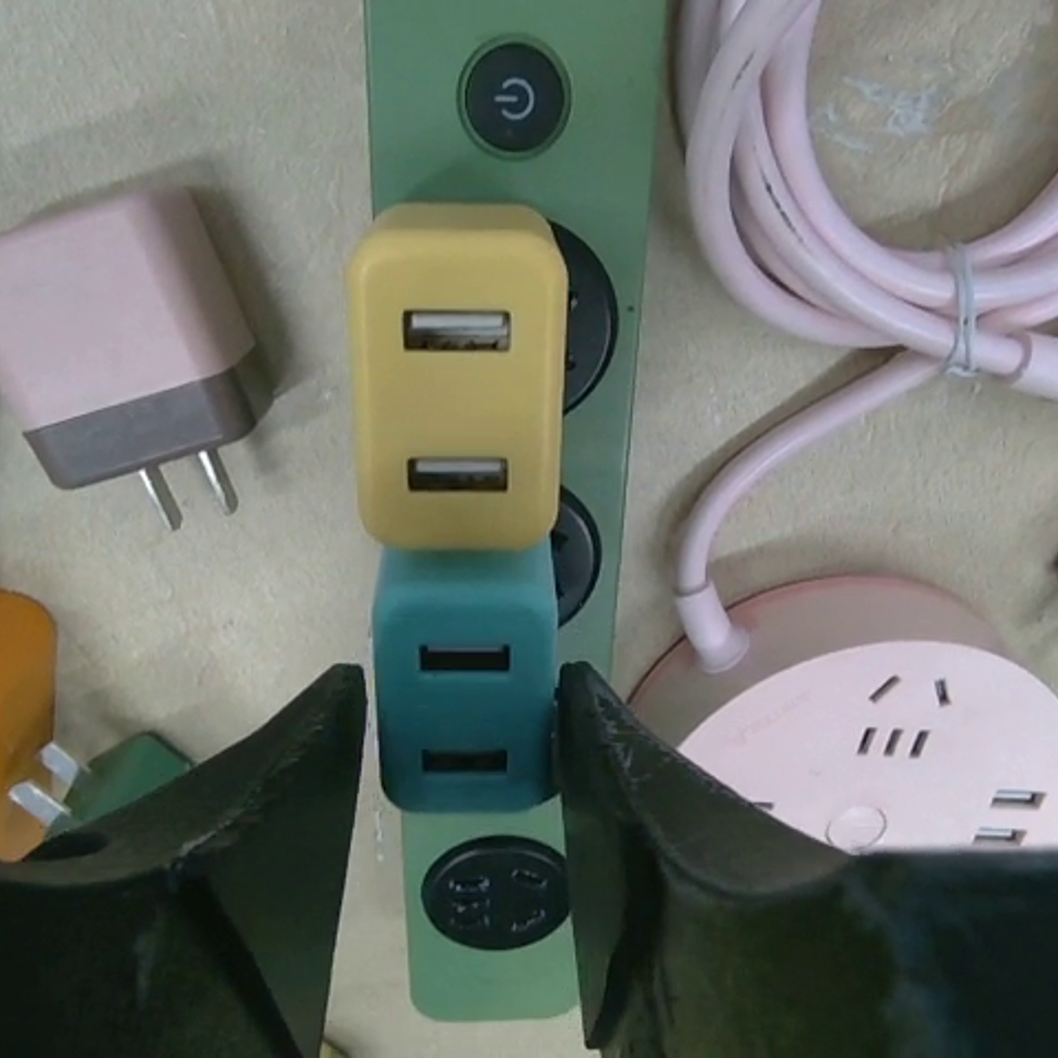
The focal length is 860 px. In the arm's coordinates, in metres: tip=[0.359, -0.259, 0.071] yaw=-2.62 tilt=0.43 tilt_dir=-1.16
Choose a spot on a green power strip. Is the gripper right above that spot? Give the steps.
Green power strip: at (514, 100)
Where the gripper would land: (461, 680)
Offset right in the image ~ 0.009 m
Offset up in the image ~ 0.090 m
Image right, in the arm's axes = (cos(yaw), sin(yaw)) = (cos(-2.62), sin(-2.62)) = (-0.867, -0.498)
Image up, in the arm's axes = (-sin(yaw), cos(yaw)) = (0.498, -0.867)
Move = offset right * image right + offset up * image up = 0.009 * (-0.867, -0.498) + 0.090 * (0.498, -0.867) = (0.037, -0.083) m
Target = tip + move = (0.359, -0.259) + (0.037, -0.083) = (0.396, -0.342) m
Length of the move = sqrt(0.037**2 + (-0.083)**2) = 0.091 m
Lined up (within 0.02 m)? 0.091 >= 0.02, so no
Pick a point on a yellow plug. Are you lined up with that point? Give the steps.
Yellow plug: at (457, 285)
Where the gripper would land: (461, 680)
Offset right in the image ~ 0.000 m
Offset up in the image ~ 0.068 m
Image right, in the arm's axes = (cos(yaw), sin(yaw)) = (cos(-2.62), sin(-2.62)) = (-0.867, -0.498)
Image up, in the arm's axes = (-sin(yaw), cos(yaw)) = (0.498, -0.867)
Move = offset right * image right + offset up * image up = 0.000 * (-0.867, -0.498) + 0.068 * (0.498, -0.867) = (0.034, -0.059) m
Target = tip + move = (0.359, -0.259) + (0.034, -0.059) = (0.393, -0.318) m
Length of the move = sqrt(0.034**2 + (-0.059)**2) = 0.068 m
Lined up (within 0.02 m)? 0.068 >= 0.02, so no
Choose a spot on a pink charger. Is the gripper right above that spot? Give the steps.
Pink charger: at (104, 314)
Where the gripper would land: (461, 680)
Offset right in the image ~ -0.059 m
Offset up in the image ~ 0.057 m
Image right, in the arm's axes = (cos(yaw), sin(yaw)) = (cos(-2.62), sin(-2.62)) = (-0.867, -0.498)
Image up, in the arm's axes = (-sin(yaw), cos(yaw)) = (0.498, -0.867)
Move = offset right * image right + offset up * image up = -0.059 * (-0.867, -0.498) + 0.057 * (0.498, -0.867) = (0.080, -0.020) m
Target = tip + move = (0.359, -0.259) + (0.080, -0.020) = (0.439, -0.279) m
Length of the move = sqrt(0.080**2 + (-0.020)**2) = 0.082 m
Lined up (within 0.02 m)? 0.082 >= 0.02, so no
